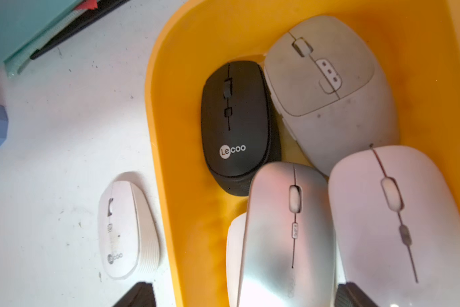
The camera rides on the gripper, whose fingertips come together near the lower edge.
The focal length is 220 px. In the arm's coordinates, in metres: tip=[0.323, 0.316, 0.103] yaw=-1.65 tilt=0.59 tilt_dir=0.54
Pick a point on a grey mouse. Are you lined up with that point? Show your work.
Grey mouse: at (285, 291)
Going straight down, the gripper lands at: (276, 260)
Gap right in the image ≈ 0.005 m
Gap up in the image ≈ -0.018 m
Image right, in the arm's axes = (cos(yaw), sin(yaw)) = (cos(-1.65), sin(-1.65)) = (-0.079, -0.997)
Image up, in the arm's axes = (-sin(yaw), cos(yaw)) = (0.997, -0.079)
Move = gap right * image right + gap up * image up = 0.005 * (-0.079, -0.997) + (-0.018) * (0.997, -0.079) = (-0.018, -0.004) m
Target = tip + move = (0.323, 0.316) + (-0.018, -0.004) = (0.305, 0.312) m
Distance to move = sqrt((-0.018)^2 + (-0.004)^2) = 0.018 m
Lined up (within 0.02 m)? 0.018 < 0.02, so yes
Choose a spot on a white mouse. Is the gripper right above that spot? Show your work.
White mouse: at (404, 241)
Going straight down, the gripper lands at: (276, 260)
Gap right in the image ≈ 0.064 m
Gap up in the image ≈ 0.017 m
Image right, in the arm's axes = (cos(yaw), sin(yaw)) = (cos(-1.65), sin(-1.65)) = (-0.079, -0.997)
Image up, in the arm's axes = (-sin(yaw), cos(yaw)) = (0.997, -0.079)
Move = gap right * image right + gap up * image up = 0.064 * (-0.079, -0.997) + 0.017 * (0.997, -0.079) = (0.012, -0.065) m
Target = tip + move = (0.323, 0.316) + (0.012, -0.065) = (0.335, 0.251) m
Distance to move = sqrt(0.012^2 + (-0.065)^2) = 0.066 m
Lined up (within 0.02 m)? 0.066 >= 0.02, so no
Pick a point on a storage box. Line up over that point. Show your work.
Storage box: at (401, 7)
Going straight down, the gripper lands at: (276, 260)
Gap right in the image ≈ 0.066 m
Gap up in the image ≈ 0.134 m
Image right, in the arm's axes = (cos(yaw), sin(yaw)) = (cos(-1.65), sin(-1.65)) = (-0.079, -0.997)
Image up, in the arm's axes = (-sin(yaw), cos(yaw)) = (0.997, -0.079)
Move = gap right * image right + gap up * image up = 0.066 * (-0.079, -0.997) + 0.134 * (0.997, -0.079) = (0.128, -0.076) m
Target = tip + move = (0.323, 0.316) + (0.128, -0.076) = (0.451, 0.240) m
Distance to move = sqrt(0.128^2 + (-0.076)^2) = 0.149 m
Already lined up (within 0.02 m)? 0.149 >= 0.02, so no
